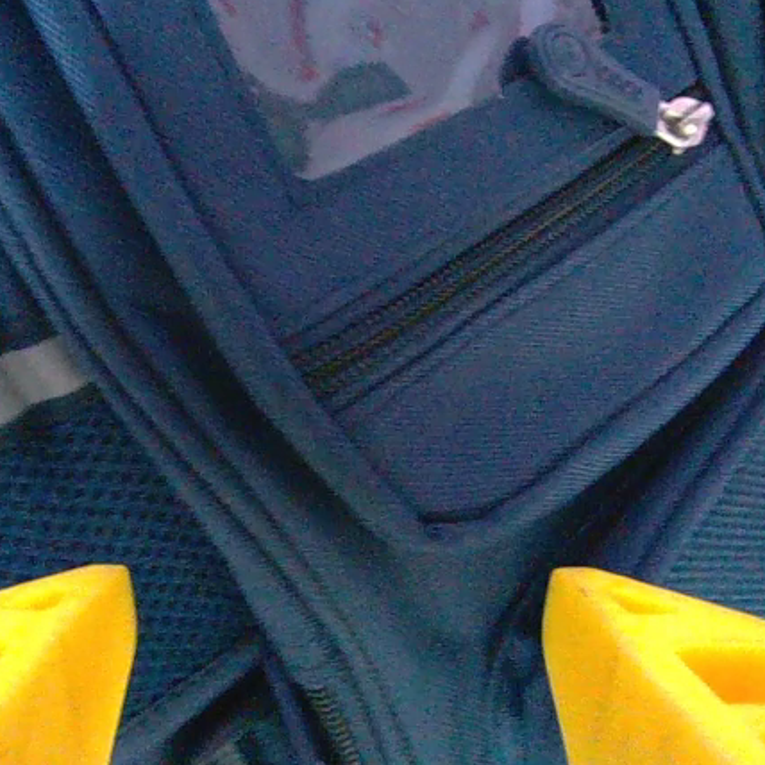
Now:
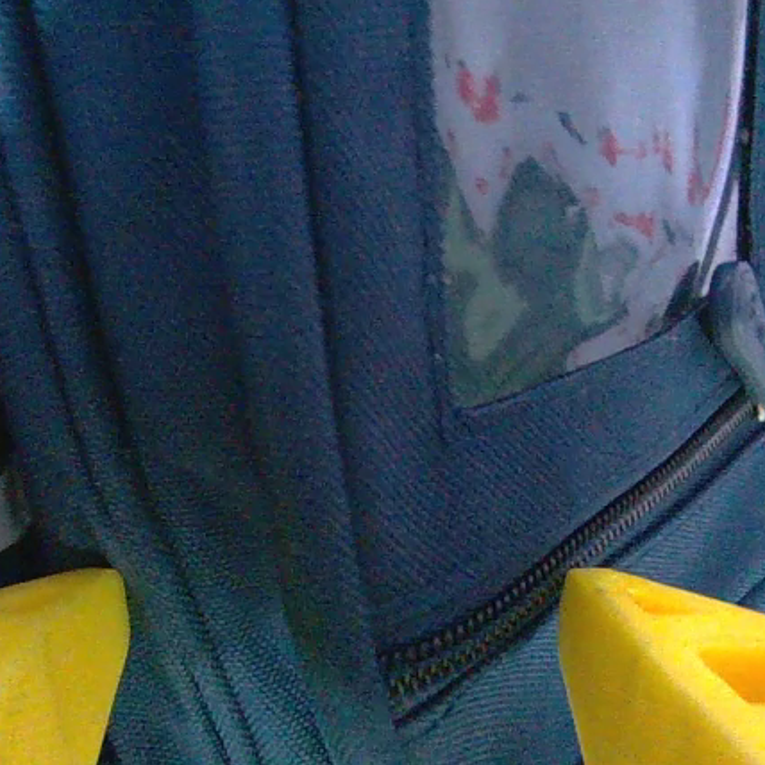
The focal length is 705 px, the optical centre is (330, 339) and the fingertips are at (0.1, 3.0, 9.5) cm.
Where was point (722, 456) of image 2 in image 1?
[642, 186]
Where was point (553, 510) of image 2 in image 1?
[424, 237]
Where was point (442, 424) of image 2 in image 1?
[291, 194]
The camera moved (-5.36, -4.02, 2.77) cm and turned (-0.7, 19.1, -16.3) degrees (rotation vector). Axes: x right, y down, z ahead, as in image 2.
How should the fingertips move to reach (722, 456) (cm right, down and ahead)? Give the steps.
In image 1: (642, 186)
Lens distortion: small
Without the rotation = (642, 186) rotated by (0.7, -19.1, 16.3) degrees = (420, 245)
Shift in x = 420 - 722 = -302 px
Pixels from centre = 420 - 330 = 90 px
Depth = (focal length * move right - pixels from centre * move ahead) / shift = (705 * (-5.36) - 90 * 2.77) / (-302) = (-3778.8 - 249.3) / (-302) = -4028.1 / (-302) = 13.3 cm
Right of the camera = (x - centre x) * depth / focal length = (722 - 330) * 13.3 / 705 = 7.4 cm
Down from the camera = (y - centre y) * depth / focal length = (456 - 339) * 13.3 / 705 = 2.2 cm
From the fingertips = (right, down, depth) - fingertips = (7.4, 2.2, 13.3) - (0.1, 3.0, 9.5) = (7.3, -0.8, 3.8) cm
Between the fingers? no
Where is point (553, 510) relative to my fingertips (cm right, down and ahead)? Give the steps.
In image 1: (424, 237)
Lens distortion: small
Without the rotation = (424, 237) rotated by (0.7, -19.1, 16.3) degrees = (216, 225)
Shift in x = 216 - 553 = -337 px
Pixels from centre = 216 - 330 = -114 px
Depth = (focal length * move right - pixels from centre * move ahead) / shift = (705 * (-5.36) - (-114) * 2.77) / (-337) = (-3778.8 - (-315.78)) / (-337) = -3463.02 / (-337) = 10.3 cm
Right of the camera = (x - centre x) * depth / focal length = (553 - 330) * 10.3 / 705 = 3.3 cm
Down from the camera = (y - centre y) * depth / focal length = (510 - 339) * 10.3 / 705 = 2.5 cm
From the fingertips = (right, down, depth) - fingertips = (3.3, 2.5, 10.3) - (0.1, 3.0, 9.5) = (3.2, -0.5, 0.8) cm
Between the fingers? maybe
